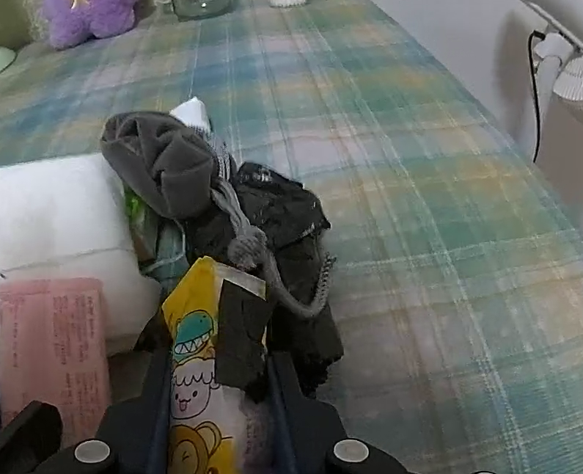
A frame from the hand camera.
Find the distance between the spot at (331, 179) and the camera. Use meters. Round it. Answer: About 0.24 meters from the camera.
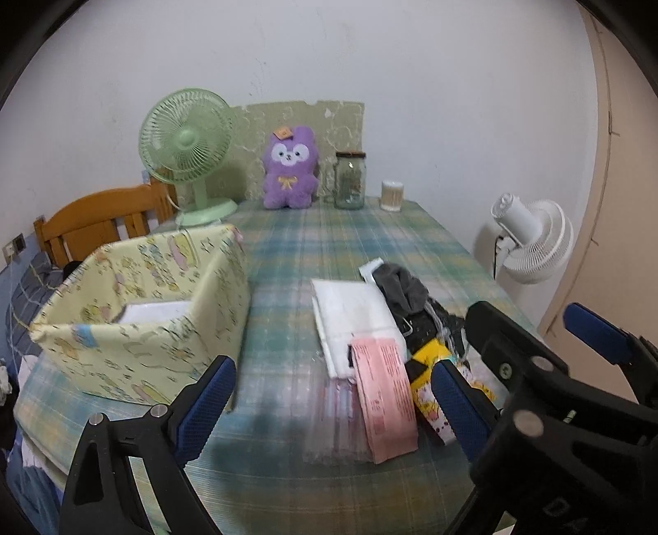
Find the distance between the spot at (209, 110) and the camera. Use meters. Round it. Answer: About 0.38 meters from the camera.
